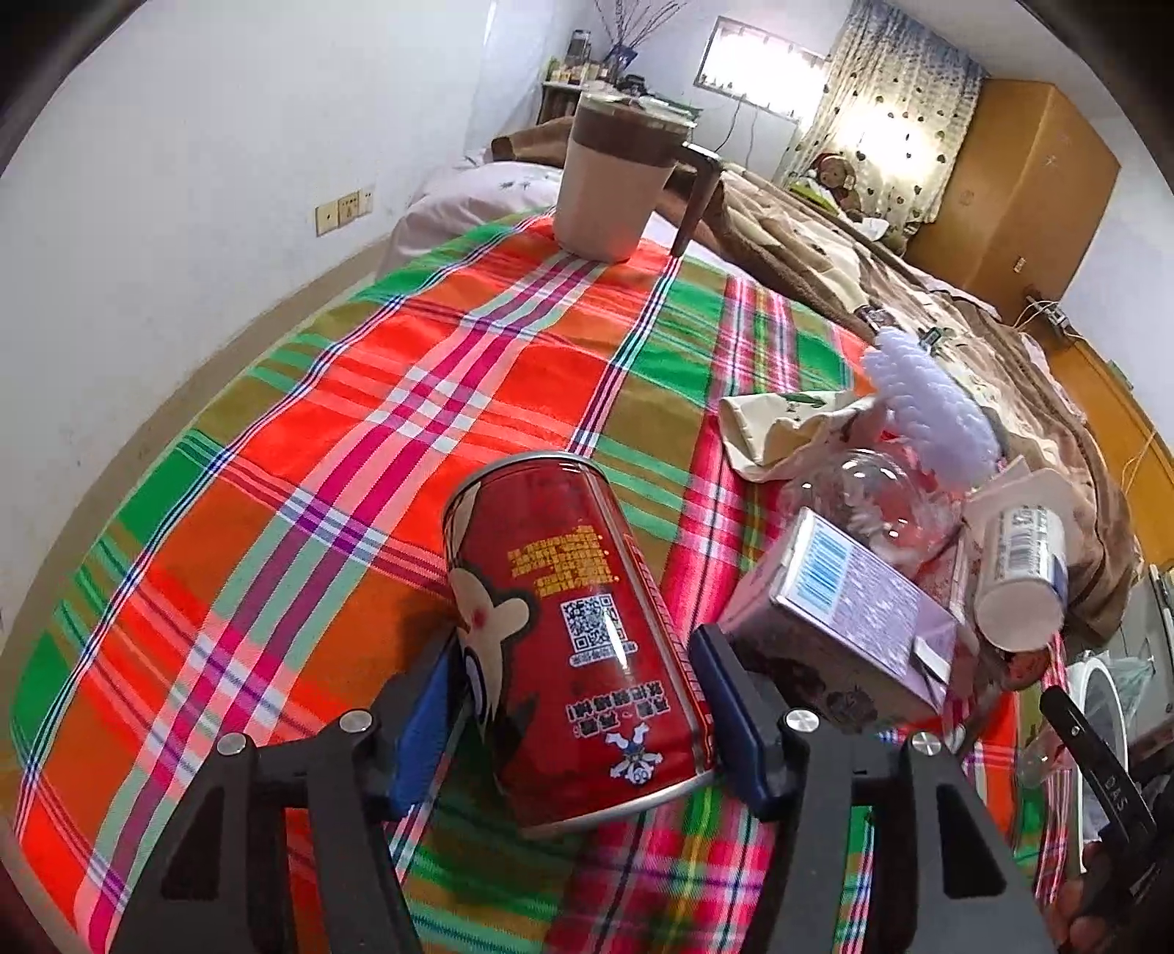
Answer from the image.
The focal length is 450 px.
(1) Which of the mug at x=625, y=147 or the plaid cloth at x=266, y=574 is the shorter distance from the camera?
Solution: the plaid cloth
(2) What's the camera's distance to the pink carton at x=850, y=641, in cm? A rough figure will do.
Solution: 10cm
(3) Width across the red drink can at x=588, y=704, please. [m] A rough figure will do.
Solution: 0.05m
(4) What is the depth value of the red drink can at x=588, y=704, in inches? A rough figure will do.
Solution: 3in
